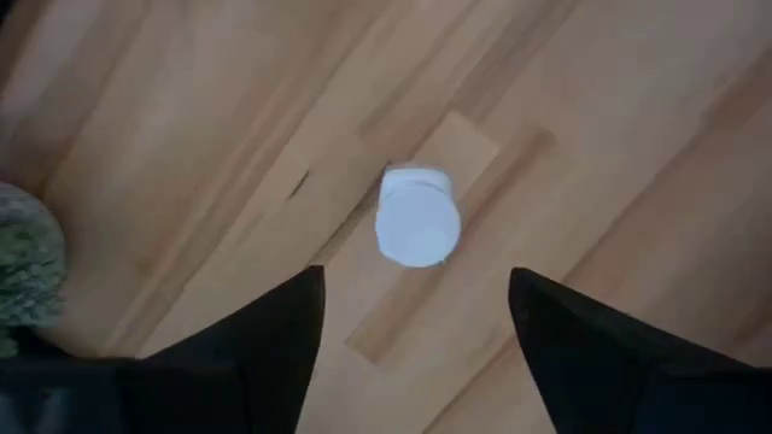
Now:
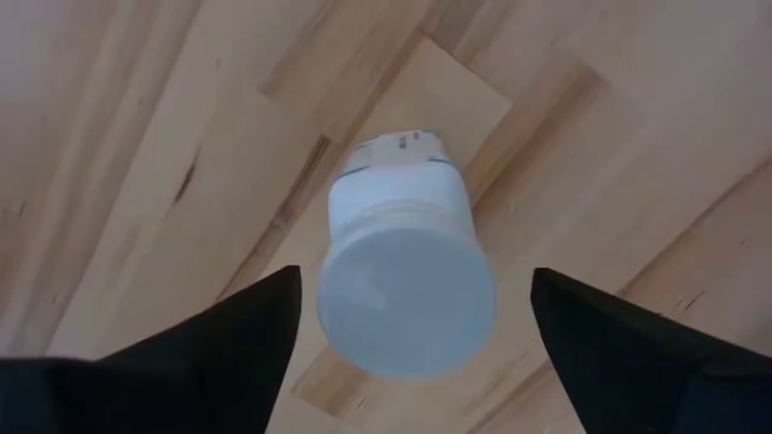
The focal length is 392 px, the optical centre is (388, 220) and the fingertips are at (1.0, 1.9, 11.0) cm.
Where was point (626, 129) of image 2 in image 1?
[568, 168]
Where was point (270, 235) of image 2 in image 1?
[347, 223]
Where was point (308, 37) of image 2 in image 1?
[387, 104]
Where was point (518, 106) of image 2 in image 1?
[503, 150]
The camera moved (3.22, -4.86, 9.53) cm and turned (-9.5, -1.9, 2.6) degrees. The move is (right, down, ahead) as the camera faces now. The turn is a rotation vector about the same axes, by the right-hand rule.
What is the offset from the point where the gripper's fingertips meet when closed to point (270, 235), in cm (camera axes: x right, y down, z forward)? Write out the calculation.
Same point in image 1: (347, 223)
Lens distortion: small
Without the rotation = (347, 223) rotated by (9.5, 1.9, -2.6) degrees = (358, 159)
Disparity in x = 358 - 270 = 88 px
Pixels from centre = 358 - 388 = -30 px
Depth = (focal length * move right - pixels from centre * move ahead) / disparity = (392 * 3.22 - (-30) * 9.53) / 88 = (1262.24 - (-285.9)) / 88 = 1548.14 / 88 = 17.6 cm
Right of the camera = (x - centre x) * depth / focal length = (270 - 388) * 17.6 / 392 = -5.3 cm
Down from the camera = (y - centre y) * depth / focal length = (235 - 220) * 17.6 / 392 = 0.7 cm
From the fingertips = (right, down, depth) - fingertips = (-5.3, 0.7, 17.6) - (1.0, 1.9, 11.0) = (-6.3, -1.2, 6.6) cm
Between the fingers? no
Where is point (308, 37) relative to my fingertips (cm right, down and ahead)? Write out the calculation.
Same point in image 1: (387, 104)
Lens distortion: small
Without the rotation = (387, 104) rotated by (9.5, 1.9, -2.6) degrees = (393, 29)
Disparity in x = 393 - 308 = 85 px
Pixels from centre = 393 - 388 = 5 px
Depth = (focal length * move right - pixels from centre * move ahead) / disparity = (392 * 3.22 - 5 * 9.53) / 85 = (1262.24 - 47.65) / 85 = 1214.59 / 85 = 14.3 cm
Right of the camera = (x - centre x) * depth / focal length = (308 - 388) * 14.3 / 392 = -2.9 cm
Down from the camera = (y - centre y) * depth / focal length = (37 - 220) * 14.3 / 392 = -6.7 cm
From the fingertips = (right, down, depth) - fingertips = (-2.9, -6.7, 14.3) - (1.0, 1.9, 11.0) = (-3.9, -8.6, 3.3) cm
Between the fingers? no
